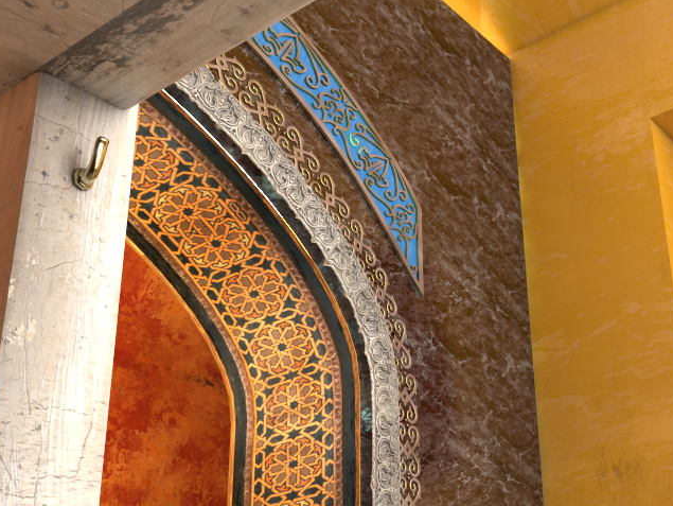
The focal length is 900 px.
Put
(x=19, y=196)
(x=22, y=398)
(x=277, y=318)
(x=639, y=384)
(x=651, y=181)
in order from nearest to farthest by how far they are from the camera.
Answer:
(x=22, y=398), (x=19, y=196), (x=277, y=318), (x=639, y=384), (x=651, y=181)

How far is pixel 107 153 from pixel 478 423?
4817 mm

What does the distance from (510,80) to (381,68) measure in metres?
2.01

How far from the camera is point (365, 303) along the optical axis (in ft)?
18.9

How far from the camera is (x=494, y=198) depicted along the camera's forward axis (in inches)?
297

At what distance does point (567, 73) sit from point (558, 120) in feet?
1.48

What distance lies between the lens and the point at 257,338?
20.3ft

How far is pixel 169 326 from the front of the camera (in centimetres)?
884

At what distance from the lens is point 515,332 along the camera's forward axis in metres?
7.16

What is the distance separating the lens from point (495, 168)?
25.3 ft

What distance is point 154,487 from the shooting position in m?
8.26

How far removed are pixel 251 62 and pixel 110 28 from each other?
13.2 feet

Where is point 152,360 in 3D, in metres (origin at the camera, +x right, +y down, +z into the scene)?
(-1.57, 0.97, 8.66)

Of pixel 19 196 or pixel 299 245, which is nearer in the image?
pixel 19 196

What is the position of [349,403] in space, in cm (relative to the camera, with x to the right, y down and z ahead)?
(9, 92, 565)

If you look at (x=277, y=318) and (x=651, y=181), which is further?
(x=651, y=181)

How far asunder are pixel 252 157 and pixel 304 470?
192cm

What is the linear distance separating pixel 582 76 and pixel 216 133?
3.76 meters

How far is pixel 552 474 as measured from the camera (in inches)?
266

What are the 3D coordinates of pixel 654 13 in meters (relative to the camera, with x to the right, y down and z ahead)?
(2.64, -2.07, 7.50)

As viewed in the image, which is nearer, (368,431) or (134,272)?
(368,431)

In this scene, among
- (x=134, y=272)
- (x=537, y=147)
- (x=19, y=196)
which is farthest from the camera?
(x=134, y=272)

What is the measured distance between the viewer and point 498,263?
7288mm
